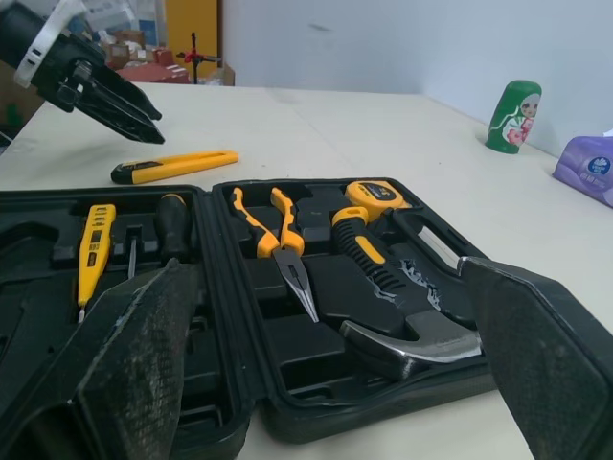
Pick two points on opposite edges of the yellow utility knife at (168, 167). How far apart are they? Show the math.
True size: about 14.0 cm
Edge pixels: (111, 176), (238, 158)
Size in pixels = sqrt((238 - 111)^2 + (176 - 158)^2) = 128 px
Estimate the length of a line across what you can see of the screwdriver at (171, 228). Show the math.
True size: about 2.3 cm
Edge pixels: (156, 230), (189, 226)
Size in pixels = sqrt((189 - 156)^2 + (230 - 226)^2) = 33 px
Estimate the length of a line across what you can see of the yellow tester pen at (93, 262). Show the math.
True size: about 1.6 cm
Edge pixels: (79, 260), (105, 265)
Size in pixels = sqrt((105 - 79)^2 + (265 - 260)^2) = 26 px
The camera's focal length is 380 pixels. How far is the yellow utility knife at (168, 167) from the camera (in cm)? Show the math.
Distance from the camera = focal length * true size / size in pixels = 380 * 14.0 / 128 = 41.6 cm
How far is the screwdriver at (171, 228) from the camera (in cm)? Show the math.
Distance from the camera = focal length * true size / size in pixels = 380 * 2.3 / 33 = 26.5 cm
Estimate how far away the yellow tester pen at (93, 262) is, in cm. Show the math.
Distance from the camera = focal length * true size / size in pixels = 380 * 1.6 / 26 = 23.4 cm
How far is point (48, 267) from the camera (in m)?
0.245
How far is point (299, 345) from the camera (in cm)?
19.3
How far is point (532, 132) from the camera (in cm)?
66.5
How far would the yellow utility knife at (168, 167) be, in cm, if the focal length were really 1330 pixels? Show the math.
Distance from the camera = focal length * true size / size in pixels = 1330 * 14.0 / 128 = 145.5 cm
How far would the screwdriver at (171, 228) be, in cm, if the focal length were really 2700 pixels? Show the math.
Distance from the camera = focal length * true size / size in pixels = 2700 * 2.3 / 33 = 188.2 cm
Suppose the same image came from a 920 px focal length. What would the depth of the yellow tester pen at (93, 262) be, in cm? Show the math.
Distance from the camera = focal length * true size / size in pixels = 920 * 1.6 / 26 = 56.6 cm
